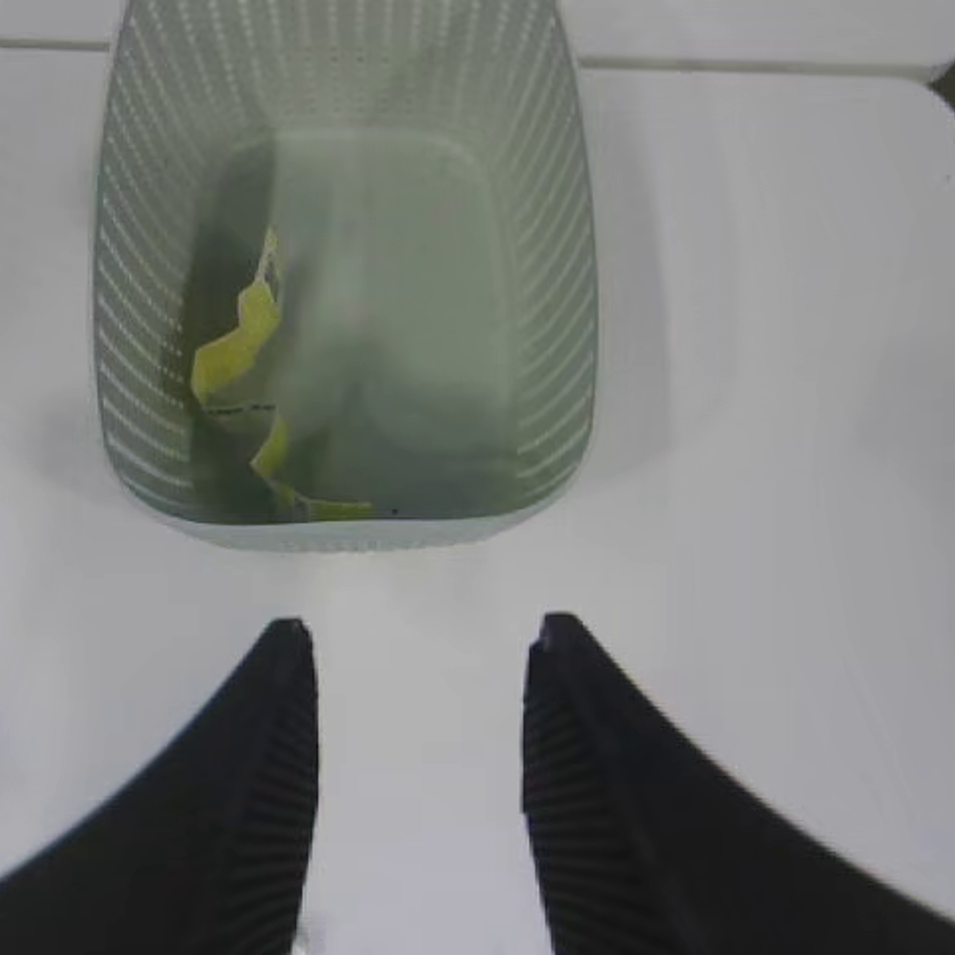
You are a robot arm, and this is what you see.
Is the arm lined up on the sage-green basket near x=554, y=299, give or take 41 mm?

no

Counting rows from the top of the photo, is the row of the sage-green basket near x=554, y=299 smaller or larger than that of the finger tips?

smaller

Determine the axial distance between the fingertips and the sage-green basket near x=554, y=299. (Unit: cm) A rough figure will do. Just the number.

24

